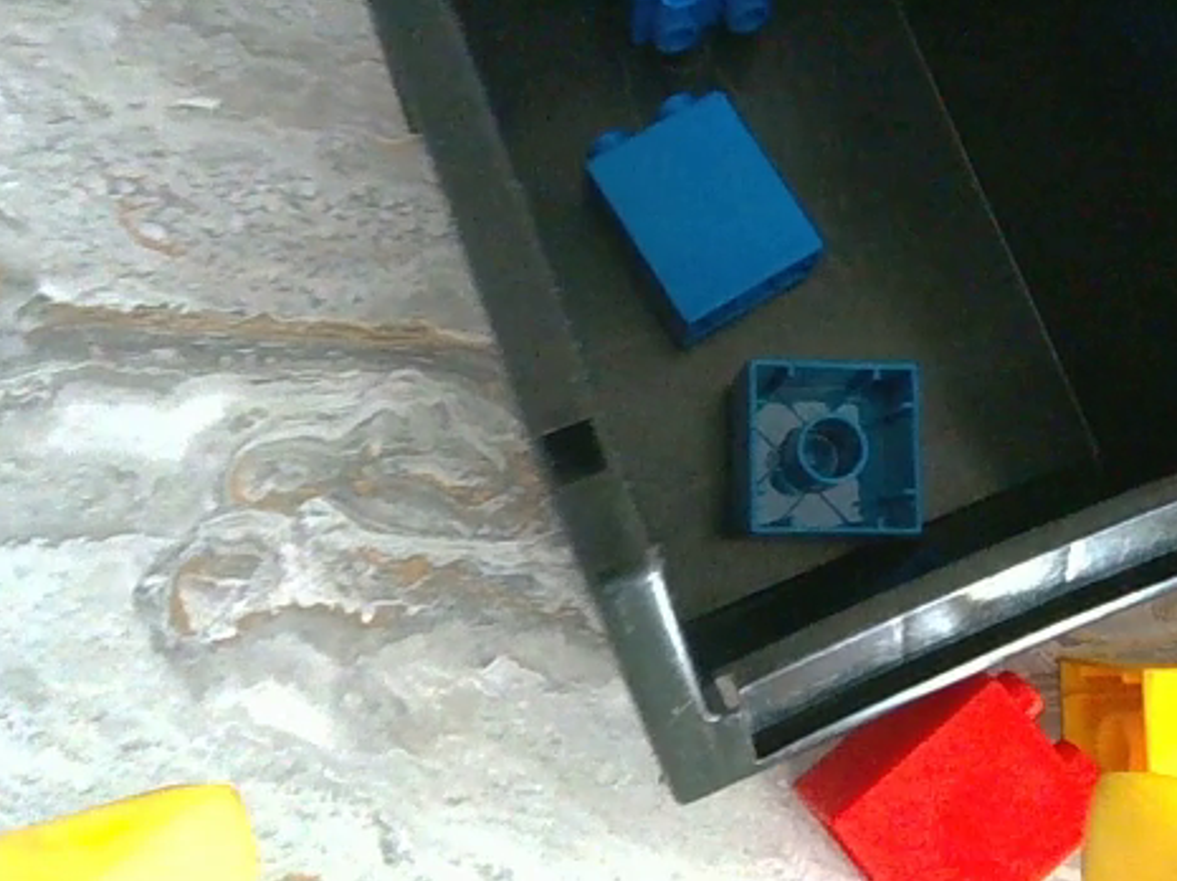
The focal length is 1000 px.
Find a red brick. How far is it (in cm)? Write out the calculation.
Position in the image: (952, 811)
Endpoints: (866, 878), (1041, 728)
Size in pixels = √((1041 - 866)² + (878 - 728)²) = 230 px
Physical size ≈ 4.0 cm
Depth = focal length × physical size / size in pixels = 1000 × 4.0 / 230 = 17.4 cm
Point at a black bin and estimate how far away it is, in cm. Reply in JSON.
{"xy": [489, 284], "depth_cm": 12.6}
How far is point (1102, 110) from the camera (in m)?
0.17
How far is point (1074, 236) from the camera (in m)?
0.19
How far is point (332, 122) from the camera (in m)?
0.21
